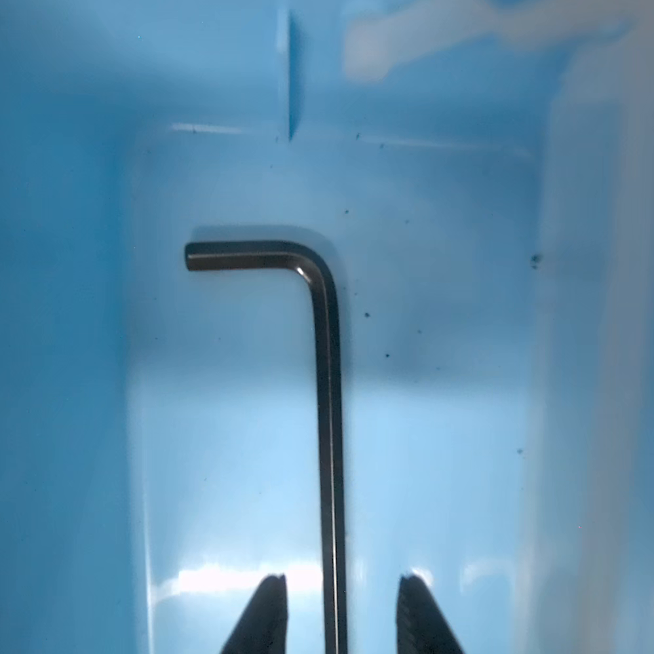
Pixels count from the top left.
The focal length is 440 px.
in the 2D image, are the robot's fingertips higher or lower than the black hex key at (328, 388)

lower

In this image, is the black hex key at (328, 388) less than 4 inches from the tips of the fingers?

yes

